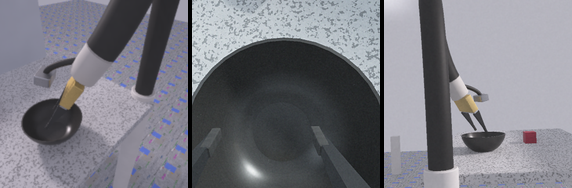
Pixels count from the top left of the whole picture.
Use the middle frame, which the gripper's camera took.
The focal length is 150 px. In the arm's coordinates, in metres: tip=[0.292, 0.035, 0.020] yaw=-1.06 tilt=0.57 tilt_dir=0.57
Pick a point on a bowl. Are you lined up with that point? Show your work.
Bowl: at (274, 133)
Where the gripper would land: (270, 130)
Error right in the image ≈ 0.005 m
Error up in the image ≈ -0.003 m
Image right, in the arm's axes = (cos(yaw), sin(yaw)) = (cos(-1.06), sin(-1.06)) = (0.489, -0.872)
Image up, in the arm's axes = (-sin(yaw), cos(yaw)) = (0.872, 0.489)
Move = error right × image right + error up × image up = 0.005 × (0.489, -0.872) + (-0.003) × (0.872, 0.489) = (0.000, -0.006) m
Target = tip + move = (0.292, 0.035) + (0.000, -0.006) = (0.292, 0.029) m
Distance to move = √(0.000² + (-0.006)²) = 0.006 m
Lined up (within 0.02 m)? 0.006 < 0.02, so yes
